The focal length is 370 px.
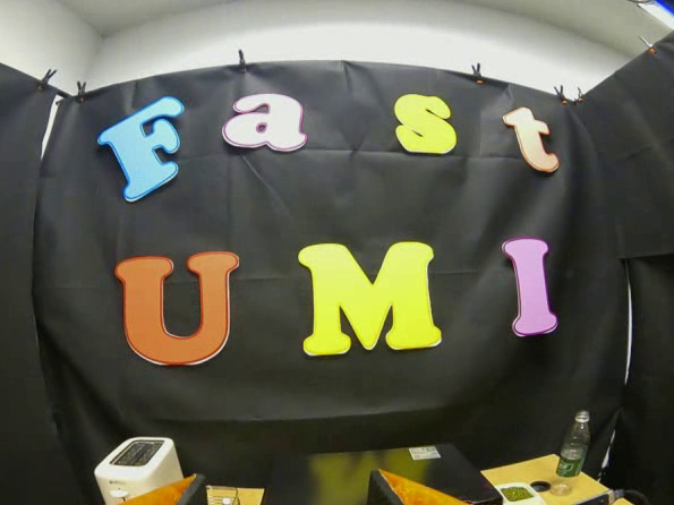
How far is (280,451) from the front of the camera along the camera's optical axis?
68.8 cm

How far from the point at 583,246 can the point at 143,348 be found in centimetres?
124.8

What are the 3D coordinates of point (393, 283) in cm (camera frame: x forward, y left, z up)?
(82.6, -13.1, -7.8)

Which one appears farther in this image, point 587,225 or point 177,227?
point 587,225

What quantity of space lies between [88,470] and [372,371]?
0.822 m

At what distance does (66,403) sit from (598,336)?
150.8cm

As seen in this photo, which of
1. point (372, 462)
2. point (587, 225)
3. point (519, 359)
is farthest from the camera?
point (587, 225)

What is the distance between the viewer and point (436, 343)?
0.809m

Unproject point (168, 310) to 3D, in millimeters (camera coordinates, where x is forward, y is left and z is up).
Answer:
(745, 382, -139)

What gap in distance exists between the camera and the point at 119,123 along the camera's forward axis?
82.4cm

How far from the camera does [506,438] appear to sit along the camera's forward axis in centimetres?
76.5

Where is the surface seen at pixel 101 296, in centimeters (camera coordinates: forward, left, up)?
(72.6, 56.0, -9.4)

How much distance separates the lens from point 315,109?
904mm

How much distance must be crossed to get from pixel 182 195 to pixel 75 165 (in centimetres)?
35.3

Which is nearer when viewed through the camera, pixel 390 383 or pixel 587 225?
pixel 390 383

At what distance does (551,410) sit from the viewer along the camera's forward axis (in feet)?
2.604

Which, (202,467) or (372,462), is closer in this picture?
(372,462)

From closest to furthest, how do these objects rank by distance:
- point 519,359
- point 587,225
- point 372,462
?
point 372,462 < point 519,359 < point 587,225

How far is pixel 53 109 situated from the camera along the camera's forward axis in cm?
78.8

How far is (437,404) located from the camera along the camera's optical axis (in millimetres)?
759

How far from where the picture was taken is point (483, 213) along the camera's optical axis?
891 millimetres

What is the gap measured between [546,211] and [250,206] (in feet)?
2.642

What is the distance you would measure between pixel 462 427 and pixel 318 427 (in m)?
0.366
